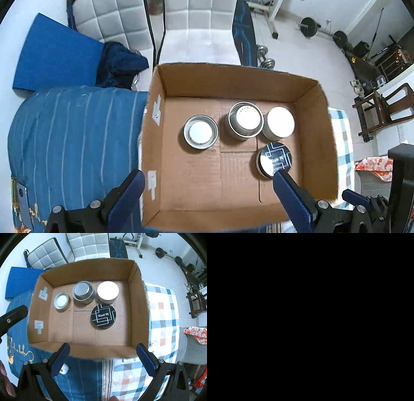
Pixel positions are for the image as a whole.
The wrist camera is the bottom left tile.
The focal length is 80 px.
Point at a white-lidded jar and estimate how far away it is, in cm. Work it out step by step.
Pixel: (108, 291)
Edge pixels: (97, 288), (118, 295)
Size in pixels = sqrt((118 - 97)^2 + (295 - 288)^2) = 22 px
True size: about 6.7 cm
Depth = focal length * true size / size in pixels = 80 * 6.7 / 22 = 24.4 cm
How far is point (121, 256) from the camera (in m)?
0.93
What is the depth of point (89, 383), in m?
0.25
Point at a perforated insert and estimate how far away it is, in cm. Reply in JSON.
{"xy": [83, 292], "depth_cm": 22.6}
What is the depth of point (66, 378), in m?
0.26
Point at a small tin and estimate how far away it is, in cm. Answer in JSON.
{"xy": [61, 300], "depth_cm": 25.8}
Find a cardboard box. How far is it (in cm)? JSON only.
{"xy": [138, 305], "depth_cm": 19.9}
